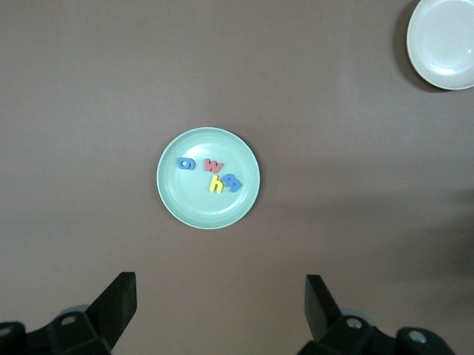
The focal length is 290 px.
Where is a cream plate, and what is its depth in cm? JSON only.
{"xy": [444, 40], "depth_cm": 55.4}
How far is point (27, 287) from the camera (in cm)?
60.4
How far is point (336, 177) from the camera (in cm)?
58.8
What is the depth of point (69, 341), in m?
0.091
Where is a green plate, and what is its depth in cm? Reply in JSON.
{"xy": [207, 213], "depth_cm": 58.3}
